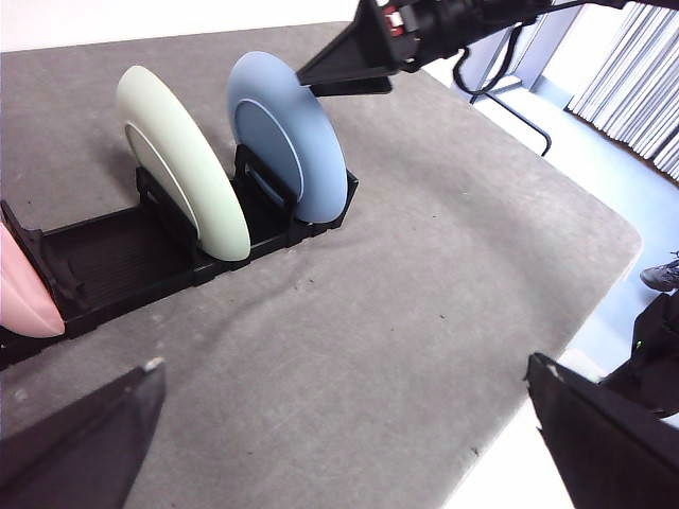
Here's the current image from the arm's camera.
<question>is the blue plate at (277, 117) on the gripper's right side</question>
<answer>no</answer>
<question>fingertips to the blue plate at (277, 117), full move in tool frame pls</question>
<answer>left by 2.7 inches, up by 1.3 inches, forward by 14.7 inches</answer>
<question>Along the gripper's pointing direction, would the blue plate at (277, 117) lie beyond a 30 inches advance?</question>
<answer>no</answer>
